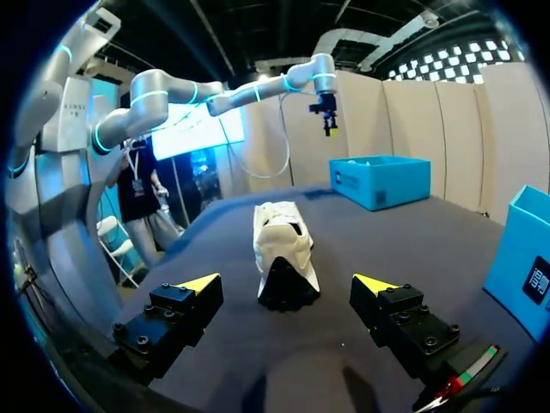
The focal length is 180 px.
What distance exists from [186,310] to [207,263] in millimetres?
348

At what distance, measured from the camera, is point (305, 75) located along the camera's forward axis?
59.8 cm

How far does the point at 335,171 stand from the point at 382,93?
2049 mm

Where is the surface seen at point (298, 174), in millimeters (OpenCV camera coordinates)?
(130, -431, 2045)

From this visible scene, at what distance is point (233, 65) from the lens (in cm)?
331.1

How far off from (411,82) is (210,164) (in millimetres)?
2906

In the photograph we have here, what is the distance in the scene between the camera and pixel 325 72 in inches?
22.36

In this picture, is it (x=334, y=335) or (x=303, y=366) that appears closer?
(x=303, y=366)

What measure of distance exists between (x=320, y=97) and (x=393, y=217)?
1.796ft

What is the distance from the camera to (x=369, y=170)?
484 millimetres

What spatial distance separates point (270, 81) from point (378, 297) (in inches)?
33.75

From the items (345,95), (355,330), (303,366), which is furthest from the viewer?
(345,95)

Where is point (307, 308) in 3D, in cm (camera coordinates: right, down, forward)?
(2.8, 13.7, 23.0)

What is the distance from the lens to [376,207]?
1.700ft

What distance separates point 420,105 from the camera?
1539mm

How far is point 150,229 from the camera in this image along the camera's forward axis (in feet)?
3.597

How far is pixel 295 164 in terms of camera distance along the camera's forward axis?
79.20 inches

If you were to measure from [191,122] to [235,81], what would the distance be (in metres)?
3.024

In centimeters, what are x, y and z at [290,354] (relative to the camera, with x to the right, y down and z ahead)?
(0.3, 16.4, 16.0)

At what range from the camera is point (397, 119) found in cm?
185.1

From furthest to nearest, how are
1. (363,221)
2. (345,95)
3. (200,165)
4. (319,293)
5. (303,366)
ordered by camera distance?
(200,165) > (345,95) > (363,221) > (319,293) > (303,366)

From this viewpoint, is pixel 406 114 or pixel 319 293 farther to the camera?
pixel 406 114

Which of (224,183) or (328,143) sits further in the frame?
(224,183)
